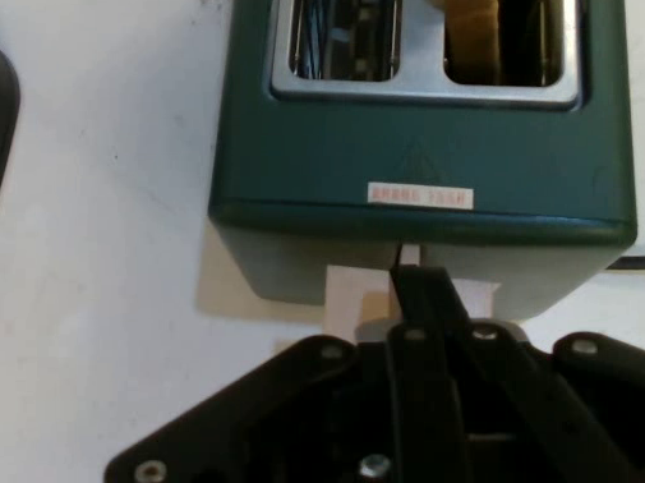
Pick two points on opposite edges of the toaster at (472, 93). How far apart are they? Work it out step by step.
Real span ≈ 12.3 cm
Opposite edges: (222, 93), (627, 93)
Apparent span = 627 - 222 = 405 px
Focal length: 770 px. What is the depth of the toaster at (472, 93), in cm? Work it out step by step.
Depth = focal length * real span / apparent span = 770 * 12.3 / 405 = 23.4 cm
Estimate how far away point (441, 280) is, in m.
0.166
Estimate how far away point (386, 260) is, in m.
0.253
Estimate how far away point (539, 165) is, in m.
0.225
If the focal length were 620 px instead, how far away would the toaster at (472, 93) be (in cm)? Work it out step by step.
Depth = focal length * real span / apparent span = 620 * 12.3 / 405 = 18.8 cm
